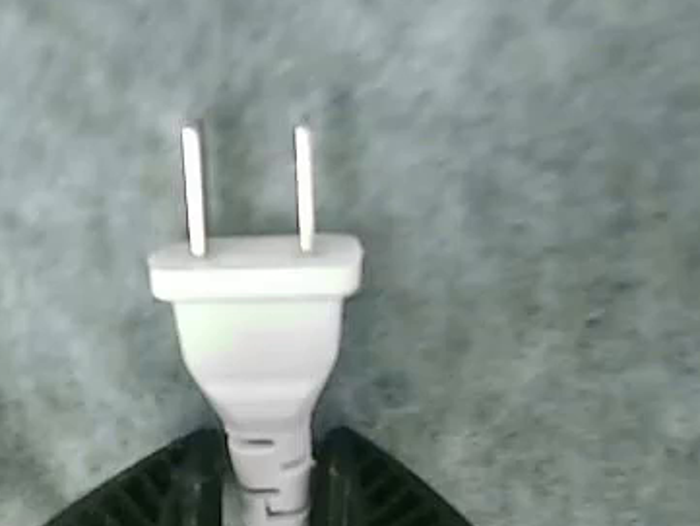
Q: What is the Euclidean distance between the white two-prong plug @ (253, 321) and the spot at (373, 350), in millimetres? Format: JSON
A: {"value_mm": 23}
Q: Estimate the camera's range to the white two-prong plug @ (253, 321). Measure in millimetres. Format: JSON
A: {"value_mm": 100}
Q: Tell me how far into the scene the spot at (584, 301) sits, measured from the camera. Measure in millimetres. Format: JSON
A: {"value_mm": 118}
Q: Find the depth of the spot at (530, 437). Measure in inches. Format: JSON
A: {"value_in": 4.8}
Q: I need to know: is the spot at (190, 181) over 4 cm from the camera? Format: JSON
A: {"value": true}
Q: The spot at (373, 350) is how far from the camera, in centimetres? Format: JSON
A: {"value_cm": 11.7}
